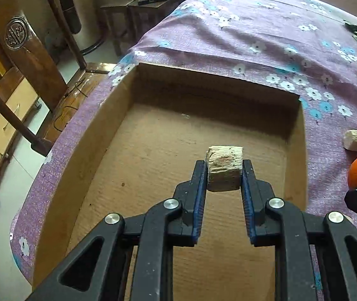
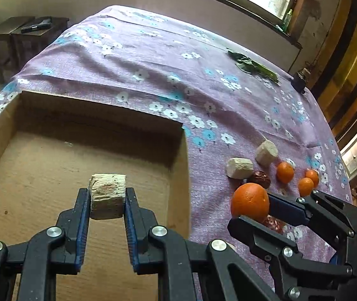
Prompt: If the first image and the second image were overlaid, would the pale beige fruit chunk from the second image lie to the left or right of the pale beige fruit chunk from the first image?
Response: Left

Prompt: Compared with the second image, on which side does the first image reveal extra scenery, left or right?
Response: Left

